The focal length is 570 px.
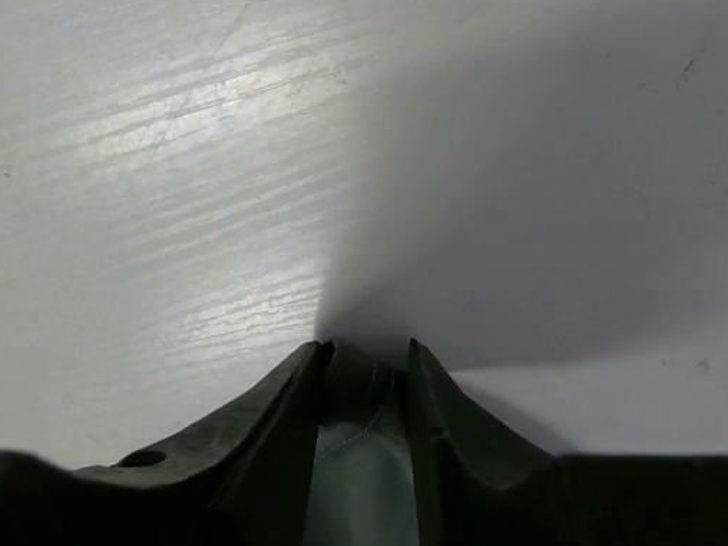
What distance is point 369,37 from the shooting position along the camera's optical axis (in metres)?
0.115

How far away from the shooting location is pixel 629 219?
122mm

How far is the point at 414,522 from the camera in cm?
16.4

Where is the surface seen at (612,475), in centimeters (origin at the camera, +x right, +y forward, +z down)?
(1.5, 3.2, 1.2)

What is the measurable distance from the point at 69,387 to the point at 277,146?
0.104 meters

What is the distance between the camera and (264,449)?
0.085m

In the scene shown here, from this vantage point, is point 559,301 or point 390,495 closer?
point 559,301

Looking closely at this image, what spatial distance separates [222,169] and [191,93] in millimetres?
18

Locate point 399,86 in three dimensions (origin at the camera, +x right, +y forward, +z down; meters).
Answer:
(0.007, 0.118, -0.039)

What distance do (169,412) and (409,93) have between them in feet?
0.381

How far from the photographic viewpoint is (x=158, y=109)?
0.129 m

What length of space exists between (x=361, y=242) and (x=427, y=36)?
4.8cm

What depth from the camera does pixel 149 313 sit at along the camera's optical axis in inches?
6.07

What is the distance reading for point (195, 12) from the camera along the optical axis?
0.118 m

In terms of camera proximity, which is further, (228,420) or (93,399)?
(93,399)

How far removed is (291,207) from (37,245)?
0.234 ft

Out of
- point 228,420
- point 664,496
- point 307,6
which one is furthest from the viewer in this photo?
point 307,6

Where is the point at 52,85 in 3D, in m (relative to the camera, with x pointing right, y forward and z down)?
(-0.071, 0.130, -0.043)

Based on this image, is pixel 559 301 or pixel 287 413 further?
pixel 559 301

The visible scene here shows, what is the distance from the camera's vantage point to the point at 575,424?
149mm

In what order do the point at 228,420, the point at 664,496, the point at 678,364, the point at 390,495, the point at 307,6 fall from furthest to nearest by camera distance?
1. the point at 390,495
2. the point at 678,364
3. the point at 307,6
4. the point at 228,420
5. the point at 664,496

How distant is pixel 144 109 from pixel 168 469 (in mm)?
90

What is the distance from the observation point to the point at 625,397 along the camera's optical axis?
142 millimetres
